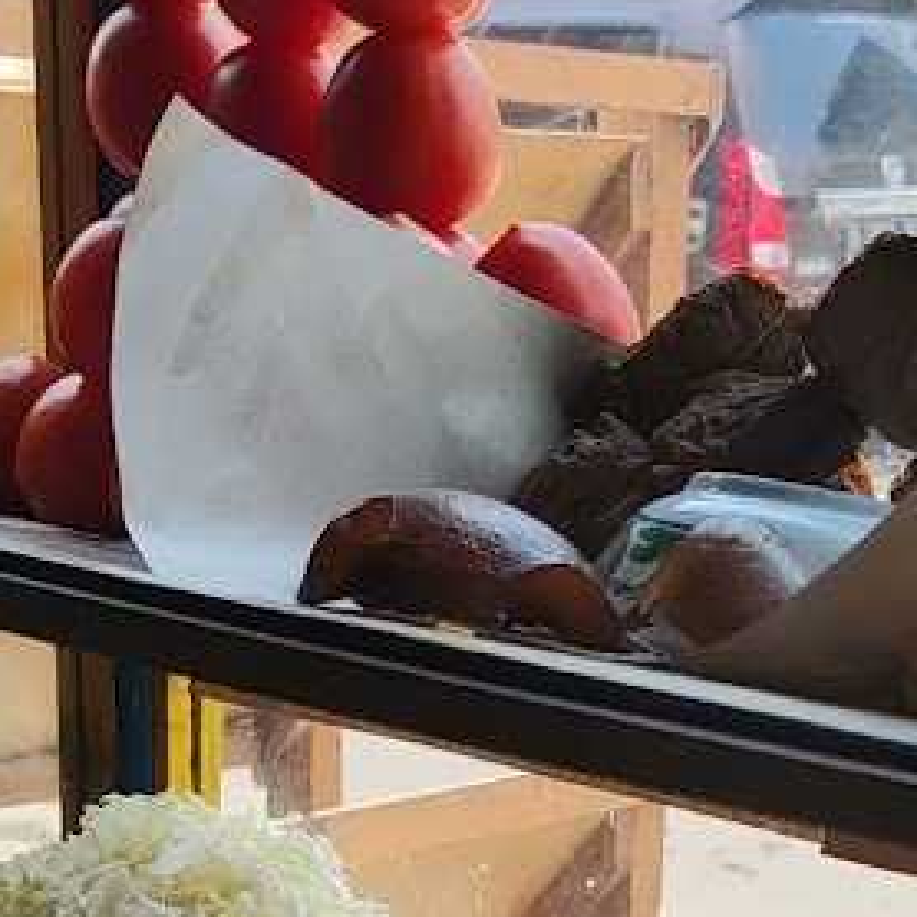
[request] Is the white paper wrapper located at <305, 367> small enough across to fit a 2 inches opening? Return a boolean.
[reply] False
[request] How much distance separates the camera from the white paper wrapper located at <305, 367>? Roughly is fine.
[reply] 41 inches.
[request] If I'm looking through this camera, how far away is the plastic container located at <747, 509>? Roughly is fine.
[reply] 38 inches.
